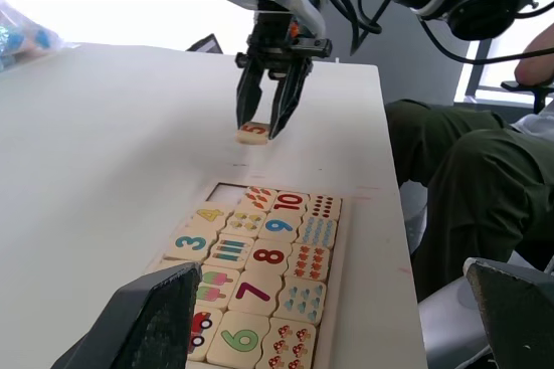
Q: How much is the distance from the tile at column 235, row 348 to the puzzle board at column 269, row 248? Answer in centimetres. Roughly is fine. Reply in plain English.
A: I'd say 9 cm.
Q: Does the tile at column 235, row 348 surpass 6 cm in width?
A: No
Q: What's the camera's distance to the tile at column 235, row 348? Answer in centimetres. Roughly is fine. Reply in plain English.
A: Approximately 22 cm.
